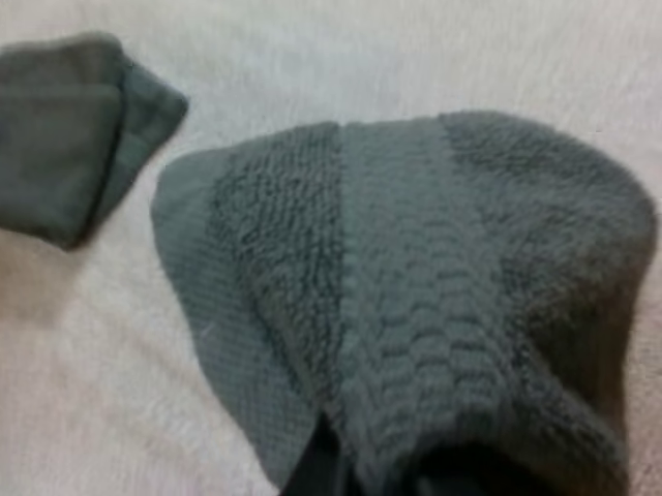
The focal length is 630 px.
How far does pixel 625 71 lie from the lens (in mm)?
480

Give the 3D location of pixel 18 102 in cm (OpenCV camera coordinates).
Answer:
(-26.3, -12.7, 52.1)

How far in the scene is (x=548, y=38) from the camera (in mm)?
502

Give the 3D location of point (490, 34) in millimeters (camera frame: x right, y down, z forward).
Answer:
(124, -182, 516)

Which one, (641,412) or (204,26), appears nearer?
(641,412)

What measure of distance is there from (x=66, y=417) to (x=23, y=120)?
239 mm

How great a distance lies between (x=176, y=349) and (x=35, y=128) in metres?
0.21

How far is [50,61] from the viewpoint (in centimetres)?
53.6

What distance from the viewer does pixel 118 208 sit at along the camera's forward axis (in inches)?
20.05

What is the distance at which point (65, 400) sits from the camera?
1.550ft

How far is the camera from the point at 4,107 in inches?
20.41

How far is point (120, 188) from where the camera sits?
1.653 ft

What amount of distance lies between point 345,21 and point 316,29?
0.088 ft

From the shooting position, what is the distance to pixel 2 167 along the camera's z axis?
498mm

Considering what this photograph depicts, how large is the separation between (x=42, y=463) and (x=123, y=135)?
0.26m
